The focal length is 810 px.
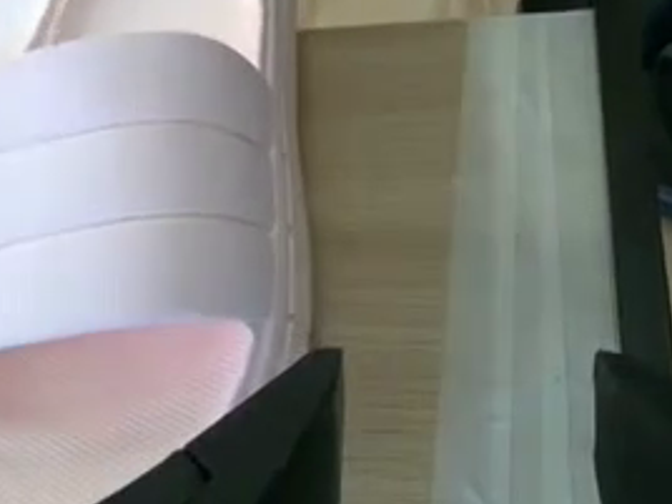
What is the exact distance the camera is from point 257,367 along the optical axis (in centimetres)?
19.2

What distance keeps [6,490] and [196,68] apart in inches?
4.38

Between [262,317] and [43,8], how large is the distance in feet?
0.570

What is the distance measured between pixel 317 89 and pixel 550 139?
3.26 inches

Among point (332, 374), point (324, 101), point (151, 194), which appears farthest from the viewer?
point (324, 101)

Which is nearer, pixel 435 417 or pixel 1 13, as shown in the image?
pixel 435 417

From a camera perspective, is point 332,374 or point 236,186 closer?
point 332,374

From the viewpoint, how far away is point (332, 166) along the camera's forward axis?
25.8cm

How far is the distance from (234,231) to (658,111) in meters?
0.282

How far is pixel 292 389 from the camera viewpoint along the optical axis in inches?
3.53

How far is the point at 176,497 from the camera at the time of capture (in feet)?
0.216

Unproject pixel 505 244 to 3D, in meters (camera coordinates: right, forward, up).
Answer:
(0.048, 0.225, 0.002)

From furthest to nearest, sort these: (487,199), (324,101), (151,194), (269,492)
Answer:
(324,101) > (487,199) > (151,194) > (269,492)

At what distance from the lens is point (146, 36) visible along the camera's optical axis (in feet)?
0.686

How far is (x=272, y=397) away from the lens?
3.44 inches

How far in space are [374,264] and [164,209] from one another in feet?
0.215

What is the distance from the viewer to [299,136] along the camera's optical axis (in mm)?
269

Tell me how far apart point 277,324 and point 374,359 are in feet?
0.102

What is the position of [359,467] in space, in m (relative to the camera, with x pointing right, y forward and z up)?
(0.006, 0.197, -0.052)

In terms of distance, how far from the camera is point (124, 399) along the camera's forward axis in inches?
8.01

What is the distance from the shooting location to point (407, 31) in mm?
288

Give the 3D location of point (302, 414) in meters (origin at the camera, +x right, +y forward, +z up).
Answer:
(-0.003, 0.082, -0.016)

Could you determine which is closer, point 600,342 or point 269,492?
point 269,492
